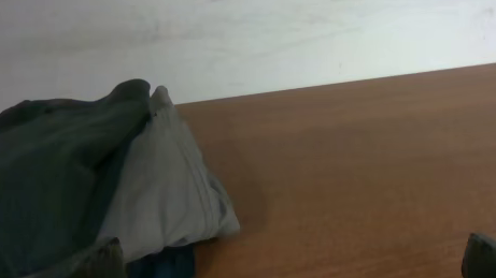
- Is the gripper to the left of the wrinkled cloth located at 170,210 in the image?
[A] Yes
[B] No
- B
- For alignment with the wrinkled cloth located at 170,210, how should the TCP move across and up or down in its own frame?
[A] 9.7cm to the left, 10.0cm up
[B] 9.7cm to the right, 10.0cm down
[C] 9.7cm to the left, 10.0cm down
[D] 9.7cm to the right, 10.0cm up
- C
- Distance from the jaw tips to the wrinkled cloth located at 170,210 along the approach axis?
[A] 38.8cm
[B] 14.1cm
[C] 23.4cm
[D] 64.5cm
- B
